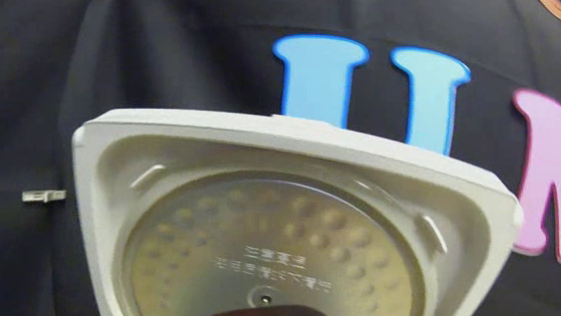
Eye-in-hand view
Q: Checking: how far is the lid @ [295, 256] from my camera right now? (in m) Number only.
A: 0.154
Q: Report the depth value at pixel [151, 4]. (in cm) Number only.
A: 60.3
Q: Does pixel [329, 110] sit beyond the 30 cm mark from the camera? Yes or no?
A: Yes.
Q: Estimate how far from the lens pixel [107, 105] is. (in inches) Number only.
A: 25.2
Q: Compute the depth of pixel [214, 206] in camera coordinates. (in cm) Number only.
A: 15.5
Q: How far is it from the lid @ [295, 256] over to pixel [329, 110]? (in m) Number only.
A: 0.426
